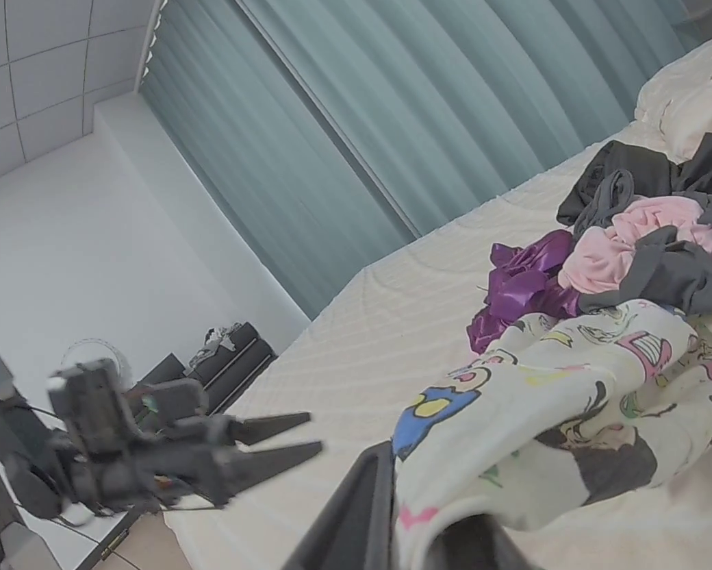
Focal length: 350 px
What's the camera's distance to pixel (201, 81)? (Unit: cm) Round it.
228 centimeters from the camera.
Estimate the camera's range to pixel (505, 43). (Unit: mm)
It's roughly 1163 millimeters from the lens.
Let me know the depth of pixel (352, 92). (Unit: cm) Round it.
The camera is 170 centimeters from pixel (352, 92).
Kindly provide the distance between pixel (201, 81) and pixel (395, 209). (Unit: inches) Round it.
69 inches or so.
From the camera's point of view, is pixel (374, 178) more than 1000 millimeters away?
Yes.
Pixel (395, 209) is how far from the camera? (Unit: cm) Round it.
It's 199 centimeters away.
